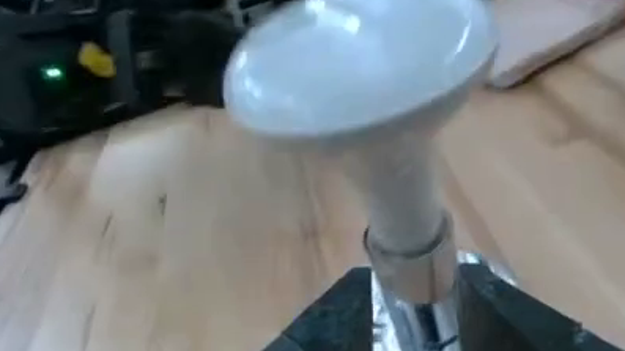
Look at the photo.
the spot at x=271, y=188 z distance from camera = 0.439 m
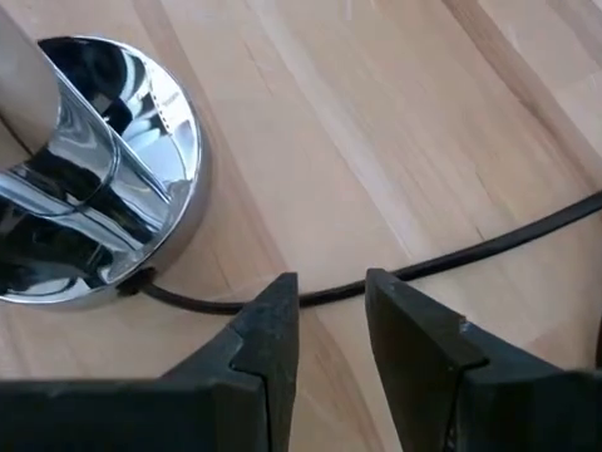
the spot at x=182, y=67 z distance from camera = 0.165 m
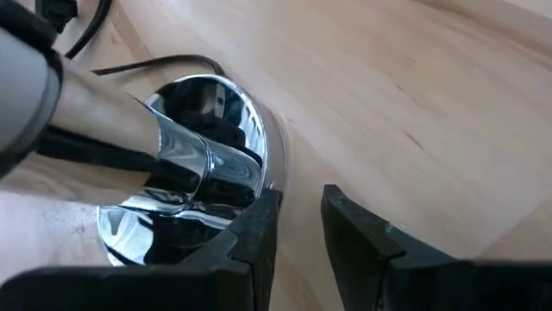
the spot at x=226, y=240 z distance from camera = 0.066 m
